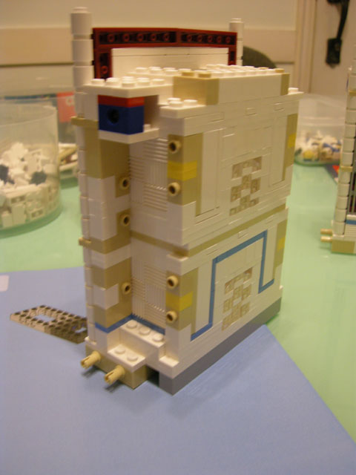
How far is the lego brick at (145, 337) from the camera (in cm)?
22.3
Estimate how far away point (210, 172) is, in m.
0.192
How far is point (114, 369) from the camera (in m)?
0.225
